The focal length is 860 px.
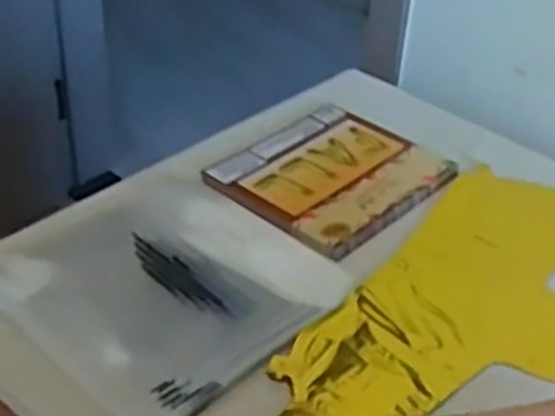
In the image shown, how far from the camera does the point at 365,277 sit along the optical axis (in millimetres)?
721

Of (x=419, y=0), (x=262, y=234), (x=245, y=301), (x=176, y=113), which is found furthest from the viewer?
(x=176, y=113)

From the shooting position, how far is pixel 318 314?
2.181 ft

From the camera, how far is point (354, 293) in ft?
2.29

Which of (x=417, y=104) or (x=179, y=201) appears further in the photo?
(x=417, y=104)

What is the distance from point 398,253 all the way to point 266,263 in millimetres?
124

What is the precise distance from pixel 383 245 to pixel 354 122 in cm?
19.7

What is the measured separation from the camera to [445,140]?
0.89 metres

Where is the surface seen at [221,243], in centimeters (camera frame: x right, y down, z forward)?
(-4.6, 3.0, 71.7)

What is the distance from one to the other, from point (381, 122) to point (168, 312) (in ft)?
1.19

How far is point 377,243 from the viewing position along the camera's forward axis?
752 mm

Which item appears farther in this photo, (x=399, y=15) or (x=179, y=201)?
(x=399, y=15)

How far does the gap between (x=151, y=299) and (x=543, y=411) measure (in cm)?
35.5

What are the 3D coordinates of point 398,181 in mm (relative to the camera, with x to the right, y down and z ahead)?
(115, -25, 817)

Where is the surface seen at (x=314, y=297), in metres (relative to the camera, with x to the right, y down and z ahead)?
(0.029, 0.070, 0.678)

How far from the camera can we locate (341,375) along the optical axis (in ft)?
2.05

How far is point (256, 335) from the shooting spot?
2.086 feet

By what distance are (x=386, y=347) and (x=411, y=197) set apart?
18.2 cm

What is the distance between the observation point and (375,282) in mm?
718

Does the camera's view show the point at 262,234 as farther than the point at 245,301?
Yes

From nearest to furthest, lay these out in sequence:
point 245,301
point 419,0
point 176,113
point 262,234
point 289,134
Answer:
point 245,301
point 262,234
point 289,134
point 419,0
point 176,113

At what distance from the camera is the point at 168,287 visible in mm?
675

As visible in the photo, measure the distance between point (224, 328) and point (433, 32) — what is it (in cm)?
64.6
